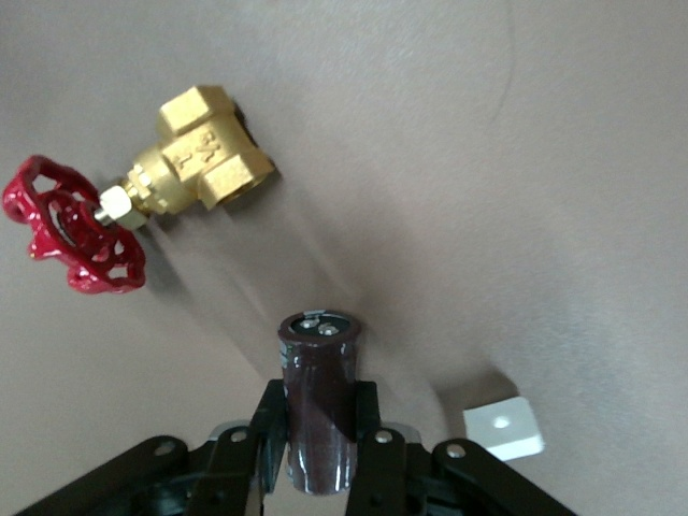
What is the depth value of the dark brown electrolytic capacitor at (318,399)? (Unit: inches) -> Depth: 6 in.
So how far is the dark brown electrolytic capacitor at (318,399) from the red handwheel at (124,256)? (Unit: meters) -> Around 0.09 m.
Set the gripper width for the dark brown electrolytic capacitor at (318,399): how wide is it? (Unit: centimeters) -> Somewhere near 2 cm.
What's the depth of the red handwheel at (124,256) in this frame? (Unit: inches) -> The red handwheel at (124,256) sits about 6 in away.
